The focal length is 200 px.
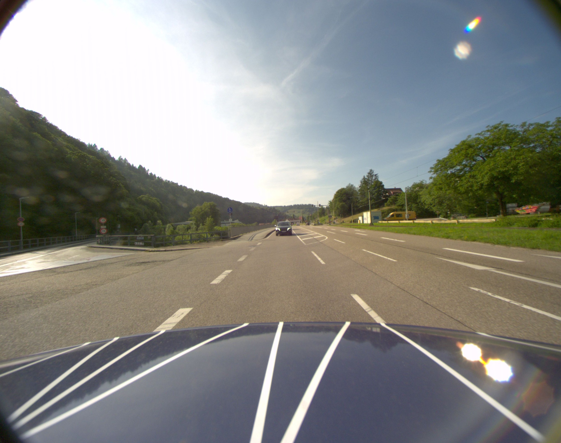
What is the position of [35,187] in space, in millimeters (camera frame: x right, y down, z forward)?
(-77691, -11468, 62240)

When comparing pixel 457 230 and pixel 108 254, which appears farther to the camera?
pixel 108 254

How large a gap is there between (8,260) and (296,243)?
19.7 m

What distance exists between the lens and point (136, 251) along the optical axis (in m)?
14.8

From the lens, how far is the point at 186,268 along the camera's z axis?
7823 millimetres

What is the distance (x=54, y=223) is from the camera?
168 feet

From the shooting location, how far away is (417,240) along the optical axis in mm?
11176

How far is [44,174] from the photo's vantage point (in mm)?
58996

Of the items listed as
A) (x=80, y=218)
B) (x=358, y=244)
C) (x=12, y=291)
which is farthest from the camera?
(x=80, y=218)

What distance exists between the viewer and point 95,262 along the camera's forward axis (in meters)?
10.7

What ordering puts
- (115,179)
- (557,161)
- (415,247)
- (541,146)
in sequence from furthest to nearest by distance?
(115,179), (541,146), (557,161), (415,247)

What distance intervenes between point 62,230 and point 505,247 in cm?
8044

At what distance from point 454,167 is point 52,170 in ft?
325

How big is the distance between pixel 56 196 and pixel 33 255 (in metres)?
62.0

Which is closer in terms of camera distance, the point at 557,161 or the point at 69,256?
the point at 69,256

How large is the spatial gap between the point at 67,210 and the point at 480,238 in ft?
287

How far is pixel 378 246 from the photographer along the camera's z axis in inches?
375

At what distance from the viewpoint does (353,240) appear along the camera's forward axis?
1285cm

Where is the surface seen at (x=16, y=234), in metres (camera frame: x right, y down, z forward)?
(-59.33, 2.36, 44.16)

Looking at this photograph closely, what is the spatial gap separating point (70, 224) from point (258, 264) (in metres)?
73.5

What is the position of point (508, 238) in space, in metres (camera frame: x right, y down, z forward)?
(10.13, 0.67, 8.78)

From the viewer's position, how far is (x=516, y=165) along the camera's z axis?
69.7 feet

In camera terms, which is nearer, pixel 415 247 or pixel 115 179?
pixel 415 247
